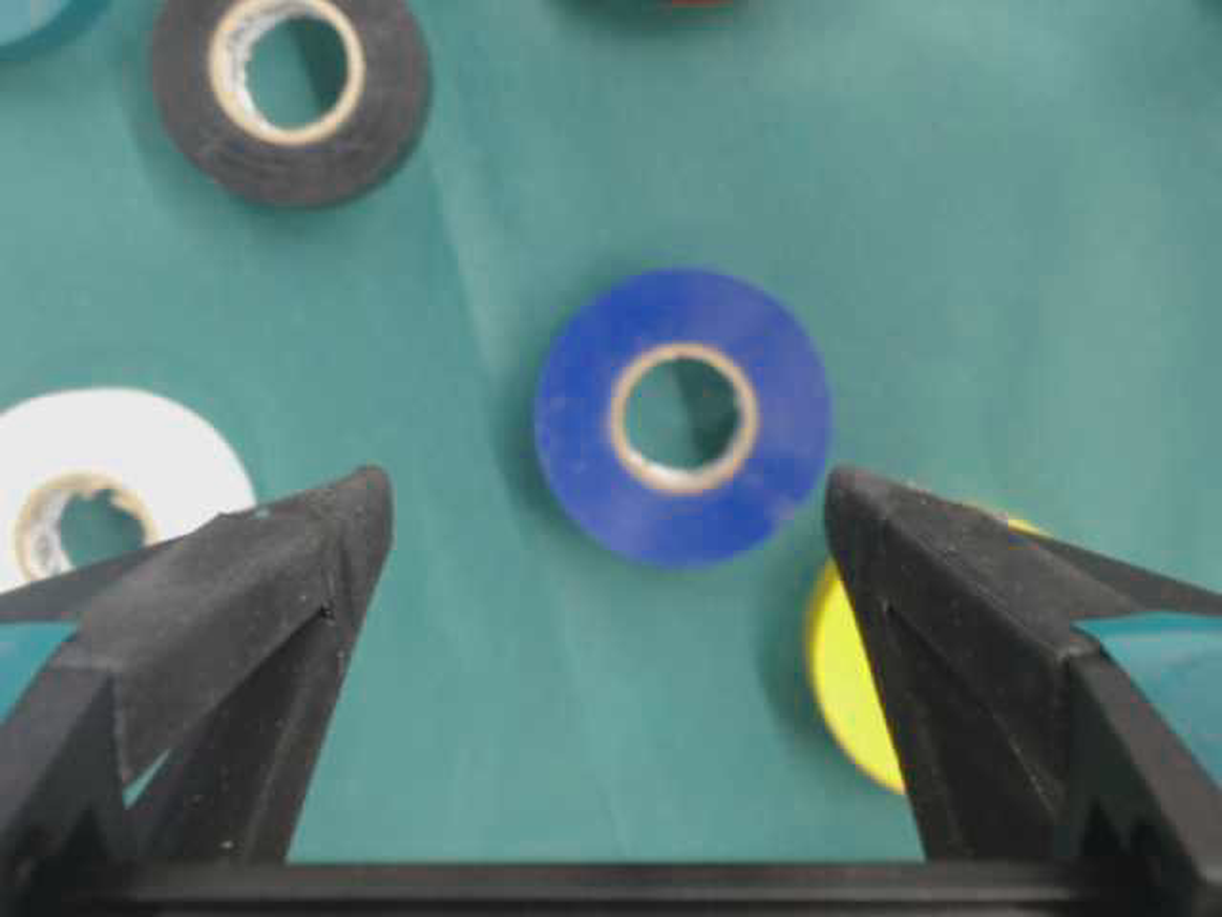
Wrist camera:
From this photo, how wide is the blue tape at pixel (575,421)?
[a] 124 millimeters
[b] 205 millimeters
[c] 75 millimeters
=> [c]
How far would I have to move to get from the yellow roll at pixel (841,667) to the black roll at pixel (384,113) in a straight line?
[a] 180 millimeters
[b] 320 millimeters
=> [a]
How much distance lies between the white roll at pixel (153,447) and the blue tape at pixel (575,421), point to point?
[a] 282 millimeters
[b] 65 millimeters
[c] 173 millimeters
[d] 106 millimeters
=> [d]
